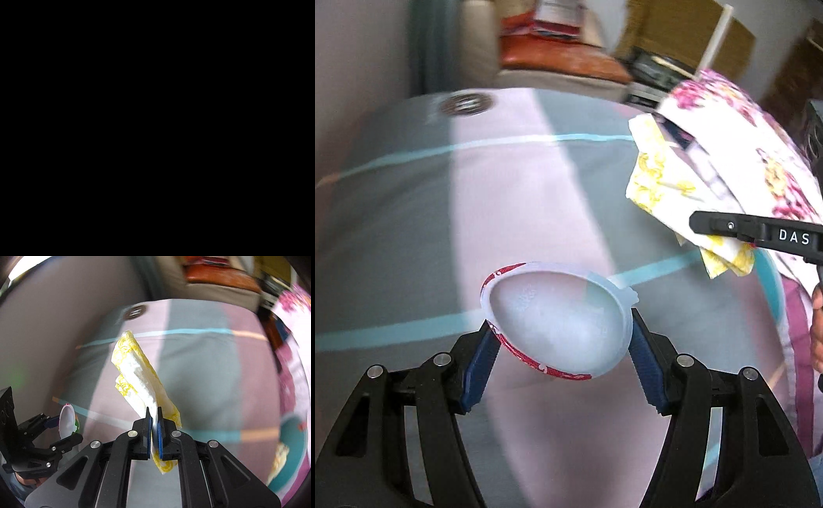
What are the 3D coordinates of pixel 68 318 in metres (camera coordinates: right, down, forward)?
(-0.357, -0.264, 0.352)

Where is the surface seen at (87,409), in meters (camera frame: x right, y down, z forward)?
(-0.149, 0.062, 0.236)

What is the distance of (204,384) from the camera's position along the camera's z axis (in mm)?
184

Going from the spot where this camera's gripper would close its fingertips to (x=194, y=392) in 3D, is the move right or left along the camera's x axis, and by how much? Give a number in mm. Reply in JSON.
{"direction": "right", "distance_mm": 65}

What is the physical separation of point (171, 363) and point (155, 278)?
85.7 centimetres

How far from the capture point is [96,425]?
8.35 inches

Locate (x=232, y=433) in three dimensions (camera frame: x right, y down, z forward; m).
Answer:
(0.118, 0.078, 0.138)

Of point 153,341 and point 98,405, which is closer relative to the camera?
point 98,405

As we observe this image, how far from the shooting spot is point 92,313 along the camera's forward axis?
467 millimetres

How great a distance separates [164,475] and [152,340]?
0.869 ft

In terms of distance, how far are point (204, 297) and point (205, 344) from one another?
33.23 inches

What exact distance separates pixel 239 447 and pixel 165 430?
14.2cm

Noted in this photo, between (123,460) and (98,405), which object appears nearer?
(123,460)

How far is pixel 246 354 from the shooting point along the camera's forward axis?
177 millimetres

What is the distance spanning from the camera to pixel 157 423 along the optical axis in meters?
0.097

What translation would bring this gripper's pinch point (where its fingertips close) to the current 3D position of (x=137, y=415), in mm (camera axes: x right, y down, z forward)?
(-29, 23, 68)

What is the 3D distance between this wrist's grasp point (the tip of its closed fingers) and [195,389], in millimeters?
91

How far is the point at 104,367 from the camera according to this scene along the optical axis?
0.269m

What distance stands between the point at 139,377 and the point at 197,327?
0.677 ft

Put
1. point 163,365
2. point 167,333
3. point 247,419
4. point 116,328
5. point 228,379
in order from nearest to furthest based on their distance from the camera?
point 247,419, point 228,379, point 163,365, point 167,333, point 116,328

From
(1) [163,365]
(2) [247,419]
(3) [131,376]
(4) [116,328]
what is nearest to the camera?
(3) [131,376]

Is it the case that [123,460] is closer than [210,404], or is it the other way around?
[123,460]

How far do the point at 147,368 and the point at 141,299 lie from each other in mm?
1020

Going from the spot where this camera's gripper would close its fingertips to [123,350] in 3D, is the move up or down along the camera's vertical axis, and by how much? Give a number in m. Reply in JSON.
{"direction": "up", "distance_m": 0.068}

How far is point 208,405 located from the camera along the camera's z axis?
0.168 metres

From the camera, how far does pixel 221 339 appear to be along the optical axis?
208 mm

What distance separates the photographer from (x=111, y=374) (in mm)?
255
